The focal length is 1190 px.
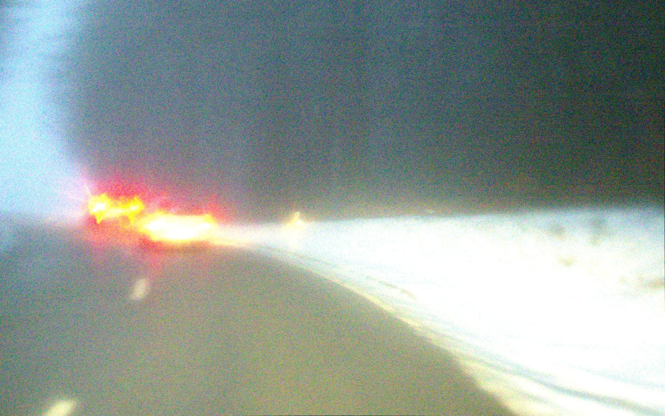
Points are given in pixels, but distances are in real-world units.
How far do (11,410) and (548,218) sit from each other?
15.1 metres

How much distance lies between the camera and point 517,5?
84.4 ft

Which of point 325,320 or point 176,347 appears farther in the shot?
point 325,320

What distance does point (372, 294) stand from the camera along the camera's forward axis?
56.8 ft

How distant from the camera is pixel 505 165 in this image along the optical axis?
2846 cm

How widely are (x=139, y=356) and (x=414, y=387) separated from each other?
279 centimetres

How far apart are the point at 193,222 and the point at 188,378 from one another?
2011 cm

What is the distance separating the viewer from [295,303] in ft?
49.3

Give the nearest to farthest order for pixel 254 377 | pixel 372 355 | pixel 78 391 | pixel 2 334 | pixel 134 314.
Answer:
1. pixel 78 391
2. pixel 254 377
3. pixel 372 355
4. pixel 2 334
5. pixel 134 314

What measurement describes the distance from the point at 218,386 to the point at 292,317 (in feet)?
16.1

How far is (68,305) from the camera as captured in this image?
1478 cm

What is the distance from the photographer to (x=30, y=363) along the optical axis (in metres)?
10.0

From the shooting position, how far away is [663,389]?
29.9 feet

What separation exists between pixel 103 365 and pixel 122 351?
2.35 feet

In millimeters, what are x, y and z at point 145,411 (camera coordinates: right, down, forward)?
(-1242, 1385, 7969)

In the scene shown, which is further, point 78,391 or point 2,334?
point 2,334

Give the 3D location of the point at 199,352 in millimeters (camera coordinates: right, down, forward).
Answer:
(-1179, 1329, 10724)

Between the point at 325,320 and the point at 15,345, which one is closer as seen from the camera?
the point at 15,345

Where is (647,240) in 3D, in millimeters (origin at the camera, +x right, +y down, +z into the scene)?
(4216, 487, 15795)

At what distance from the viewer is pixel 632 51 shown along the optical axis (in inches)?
943

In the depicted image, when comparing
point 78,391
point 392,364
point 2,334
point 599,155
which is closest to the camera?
point 78,391

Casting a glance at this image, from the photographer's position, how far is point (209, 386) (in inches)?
347

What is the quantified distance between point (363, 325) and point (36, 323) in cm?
362
